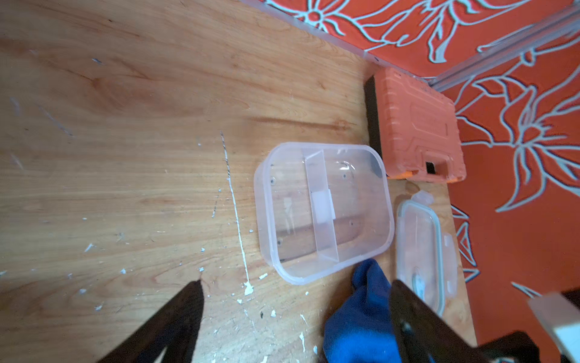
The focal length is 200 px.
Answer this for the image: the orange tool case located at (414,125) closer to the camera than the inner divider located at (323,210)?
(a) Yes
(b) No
b
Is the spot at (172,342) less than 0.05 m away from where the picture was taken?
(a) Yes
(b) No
b
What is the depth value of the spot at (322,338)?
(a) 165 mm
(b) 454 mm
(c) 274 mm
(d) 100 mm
c
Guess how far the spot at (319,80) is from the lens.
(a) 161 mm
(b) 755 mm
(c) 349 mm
c
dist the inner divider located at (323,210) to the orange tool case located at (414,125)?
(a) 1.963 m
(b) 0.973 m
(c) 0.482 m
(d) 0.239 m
d
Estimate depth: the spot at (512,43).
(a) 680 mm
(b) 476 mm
b
